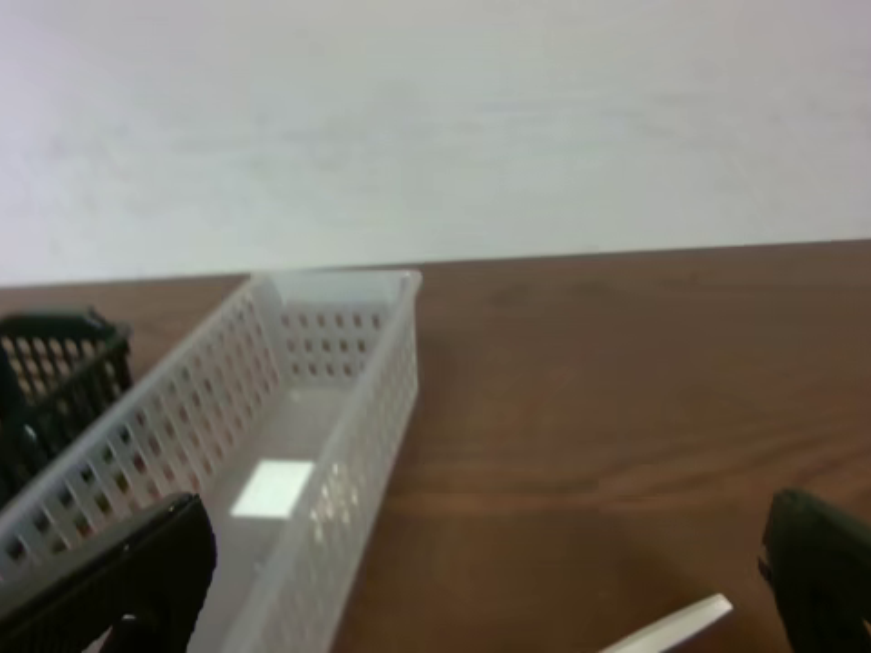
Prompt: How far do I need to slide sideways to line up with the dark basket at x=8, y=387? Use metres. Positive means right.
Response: -0.31

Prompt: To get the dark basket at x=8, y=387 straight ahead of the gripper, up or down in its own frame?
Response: down

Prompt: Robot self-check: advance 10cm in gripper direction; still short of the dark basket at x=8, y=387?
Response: yes

